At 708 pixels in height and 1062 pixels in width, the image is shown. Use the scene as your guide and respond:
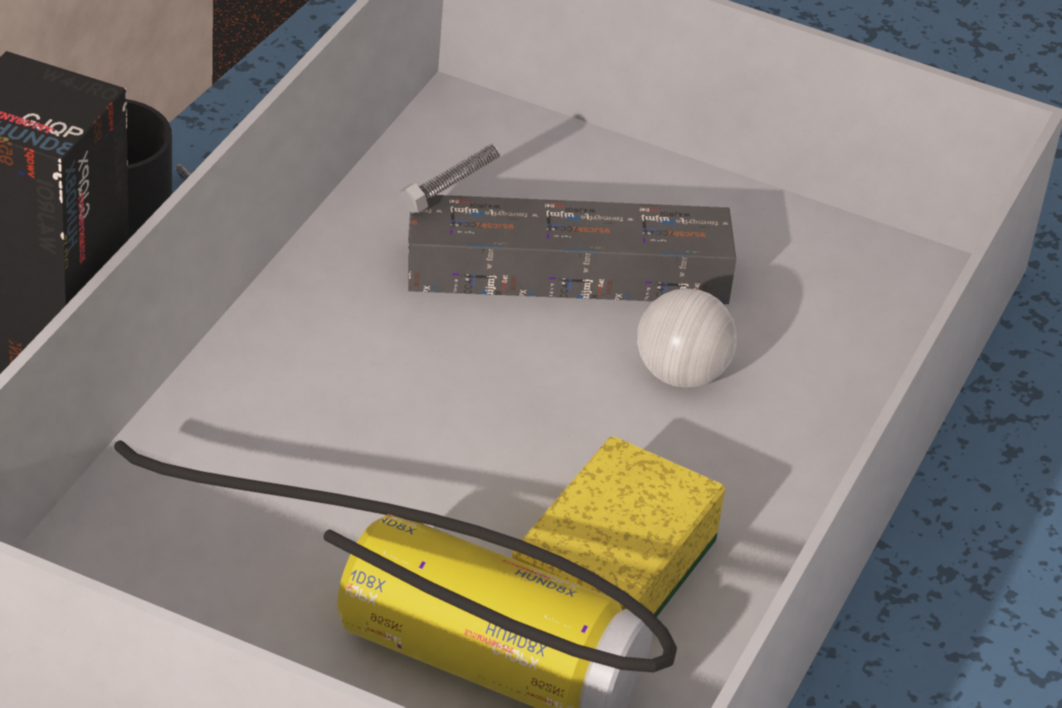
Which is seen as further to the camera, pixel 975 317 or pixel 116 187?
pixel 975 317

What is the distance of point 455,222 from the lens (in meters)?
1.678

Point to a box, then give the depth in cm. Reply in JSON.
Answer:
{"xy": [569, 249], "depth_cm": 166.8}

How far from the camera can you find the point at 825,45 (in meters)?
1.709

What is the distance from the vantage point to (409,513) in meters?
1.454

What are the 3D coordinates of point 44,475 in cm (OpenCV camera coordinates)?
(-25.3, 6.3, 150.4)

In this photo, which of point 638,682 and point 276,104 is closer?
point 638,682

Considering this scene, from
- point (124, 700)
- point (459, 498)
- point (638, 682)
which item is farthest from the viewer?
point (459, 498)

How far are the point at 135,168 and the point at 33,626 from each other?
1.172 ft

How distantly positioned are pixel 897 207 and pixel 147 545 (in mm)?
523

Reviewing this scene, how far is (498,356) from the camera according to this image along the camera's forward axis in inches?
64.83

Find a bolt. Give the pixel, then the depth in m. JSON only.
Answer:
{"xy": [446, 179], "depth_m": 1.680}

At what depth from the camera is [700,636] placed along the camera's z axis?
1495mm

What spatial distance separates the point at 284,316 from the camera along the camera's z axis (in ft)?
5.441

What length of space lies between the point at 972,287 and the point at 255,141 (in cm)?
40.3

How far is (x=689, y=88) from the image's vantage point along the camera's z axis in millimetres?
1771

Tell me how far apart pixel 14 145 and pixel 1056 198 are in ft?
2.265

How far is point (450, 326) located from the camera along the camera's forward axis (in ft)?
5.457

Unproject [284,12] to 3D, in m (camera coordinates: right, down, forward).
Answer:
(-0.278, -0.386, 3.271)
